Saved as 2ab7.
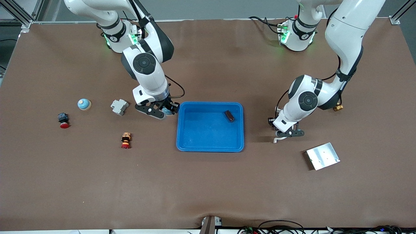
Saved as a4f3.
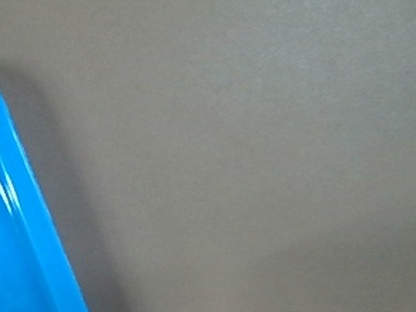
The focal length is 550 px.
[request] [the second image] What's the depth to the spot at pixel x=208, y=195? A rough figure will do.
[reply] About 0.31 metres from the camera.
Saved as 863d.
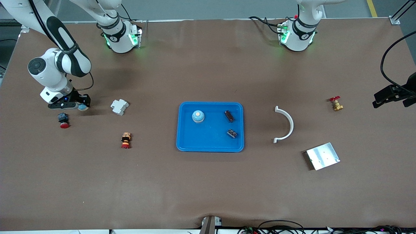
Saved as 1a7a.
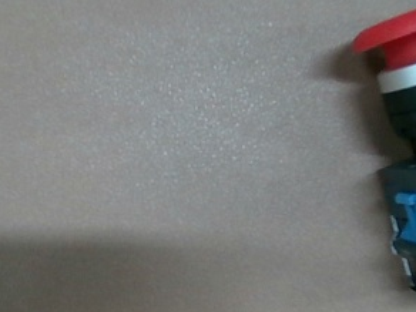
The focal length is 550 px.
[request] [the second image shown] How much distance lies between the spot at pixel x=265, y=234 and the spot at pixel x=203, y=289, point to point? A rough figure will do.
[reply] Around 0.05 metres.
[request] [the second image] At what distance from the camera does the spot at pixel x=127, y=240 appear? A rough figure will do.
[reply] Close to 0.30 metres.
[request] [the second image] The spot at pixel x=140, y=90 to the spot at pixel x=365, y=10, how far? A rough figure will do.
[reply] Around 0.13 metres, point to point.
